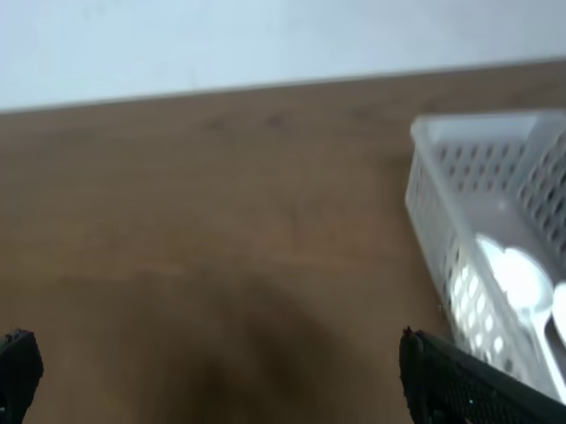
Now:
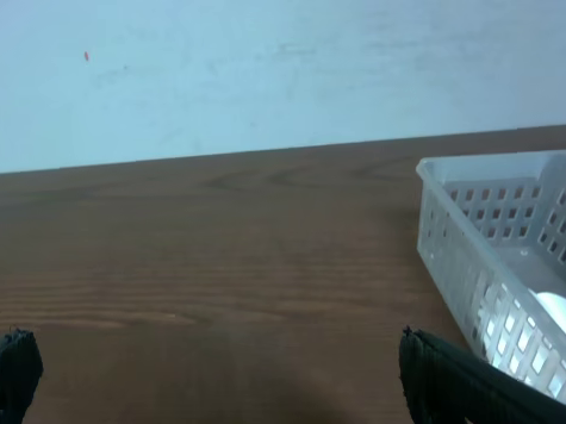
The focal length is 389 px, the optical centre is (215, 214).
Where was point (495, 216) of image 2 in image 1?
[480, 171]
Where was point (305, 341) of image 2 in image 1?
[296, 291]
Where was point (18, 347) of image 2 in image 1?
on the gripper
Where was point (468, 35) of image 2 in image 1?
out of view
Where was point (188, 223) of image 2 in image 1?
[188, 170]
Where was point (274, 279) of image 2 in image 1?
[270, 230]
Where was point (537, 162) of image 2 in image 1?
[527, 124]
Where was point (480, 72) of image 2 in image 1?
[493, 1]
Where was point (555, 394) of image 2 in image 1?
[497, 350]
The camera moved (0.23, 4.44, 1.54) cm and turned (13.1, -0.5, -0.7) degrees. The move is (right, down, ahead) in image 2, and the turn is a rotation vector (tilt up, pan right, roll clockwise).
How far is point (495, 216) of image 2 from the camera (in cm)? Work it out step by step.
Match in image 1: (480, 171)
Lens distortion: small
Corrected for the turn = (480, 171) rotated by (-13.1, 0.5, 0.7) degrees = (485, 264)
Parallax in y = 264 - 216 = 48 px
Pixels from centre = 264 - 214 = 50 px
Depth = (focal length · move down - pixels from centre · move ahead) / parallax = (389 · 4.44 - 50 · 1.54) / 48 = (1727.16 - 77) / 48 = 1650.16 / 48 = 34.4 cm
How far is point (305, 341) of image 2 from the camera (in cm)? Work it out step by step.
Match in image 1: (296, 291)
Lens distortion: small
Corrected for the turn = (296, 291) rotated by (-13.1, 0.5, 0.7) degrees = (304, 391)
Parallax in y = 391 - 341 = 50 px
Pixels from centre = 391 - 214 = 177 px
Depth = (focal length · move down - pixels from centre · move ahead) / parallax = (389 · 4.44 - 177 · 1.54) / 50 = (1727.16 - 272.58) / 50 = 1454.58 / 50 = 29.1 cm
